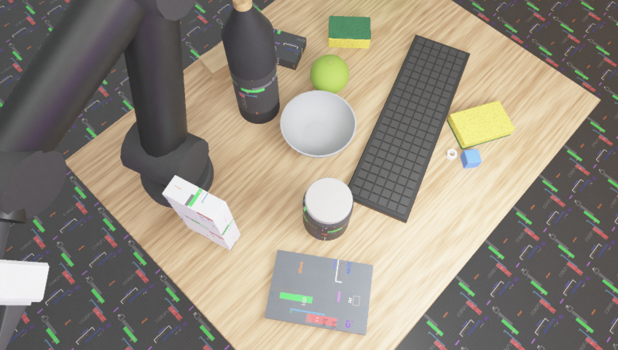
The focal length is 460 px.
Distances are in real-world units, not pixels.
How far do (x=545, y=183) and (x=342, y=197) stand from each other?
1.348m

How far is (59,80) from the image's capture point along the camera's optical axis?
1.836 ft

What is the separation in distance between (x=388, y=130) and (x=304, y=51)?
27.5cm

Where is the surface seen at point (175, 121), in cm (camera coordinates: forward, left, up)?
(72.7, 21.1, 8.5)

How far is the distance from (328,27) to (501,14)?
1445 mm

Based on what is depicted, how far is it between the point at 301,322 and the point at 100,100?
1542mm

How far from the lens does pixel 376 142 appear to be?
3.057ft

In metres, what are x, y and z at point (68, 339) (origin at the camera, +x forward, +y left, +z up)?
(1.557, 0.818, -0.558)

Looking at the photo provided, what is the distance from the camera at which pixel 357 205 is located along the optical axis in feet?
2.938

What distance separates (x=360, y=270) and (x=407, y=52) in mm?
506

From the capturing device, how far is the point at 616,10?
7.111 ft

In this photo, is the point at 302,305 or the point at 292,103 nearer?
the point at 302,305

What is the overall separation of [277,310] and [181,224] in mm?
249

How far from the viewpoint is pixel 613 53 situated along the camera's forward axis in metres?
2.066

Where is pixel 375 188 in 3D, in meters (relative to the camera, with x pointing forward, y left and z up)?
(0.892, -0.130, -0.026)

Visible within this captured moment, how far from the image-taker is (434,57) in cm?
101.9

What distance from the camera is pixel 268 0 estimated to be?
216.8 centimetres

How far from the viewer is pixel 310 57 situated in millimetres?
1035

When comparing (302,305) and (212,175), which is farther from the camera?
(212,175)

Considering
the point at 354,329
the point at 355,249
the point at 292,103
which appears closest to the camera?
the point at 354,329

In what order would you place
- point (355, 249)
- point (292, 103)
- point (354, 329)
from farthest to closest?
point (292, 103), point (355, 249), point (354, 329)

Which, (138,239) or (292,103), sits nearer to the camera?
(138,239)

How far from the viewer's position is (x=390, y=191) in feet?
2.918
